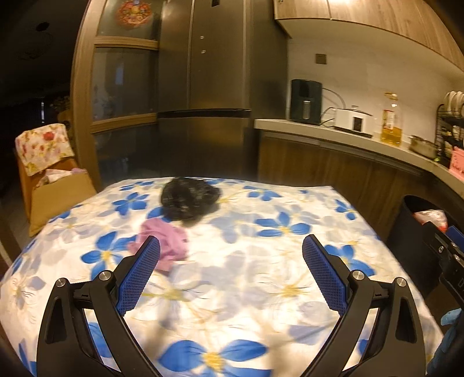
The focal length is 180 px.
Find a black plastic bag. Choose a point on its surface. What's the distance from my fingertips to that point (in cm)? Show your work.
Where the fingertips would meet: at (230, 236), depth ≈ 13.1 cm
Black plastic bag: at (186, 198), depth ≈ 30.1 cm
Ahead = object depth − fingertip depth = 30.1 − 13.1 = 17.0 cm
Right of the fingertips ≈ -7.6 cm
Down from the fingertips ≈ -2.0 cm
Distance = √(ahead² + right² + down²) = √(17.0² + (-7.6)² + (-2.0)²) = 18.7 cm
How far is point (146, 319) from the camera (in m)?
0.136
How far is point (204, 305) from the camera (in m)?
0.167
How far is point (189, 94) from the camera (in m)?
0.909
